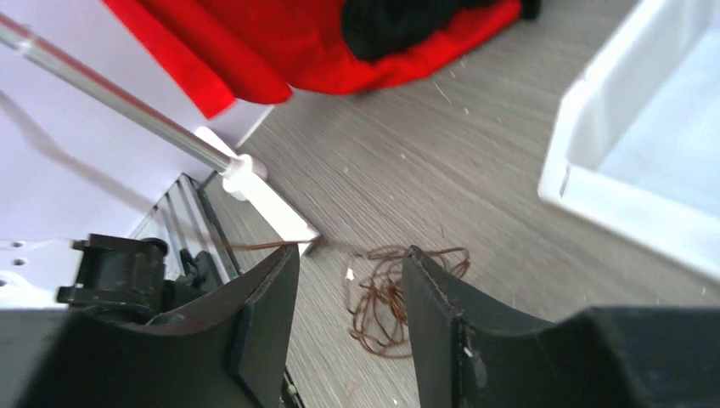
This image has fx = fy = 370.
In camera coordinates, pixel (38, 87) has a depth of 19 in.
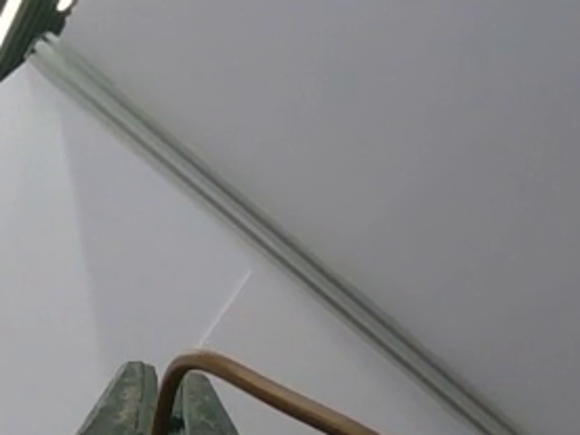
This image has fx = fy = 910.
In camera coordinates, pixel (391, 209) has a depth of 40 in.
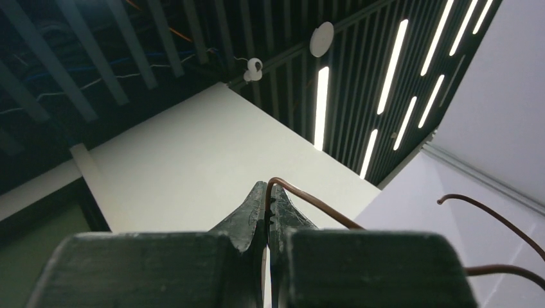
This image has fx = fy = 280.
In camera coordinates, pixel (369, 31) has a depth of 113 in.
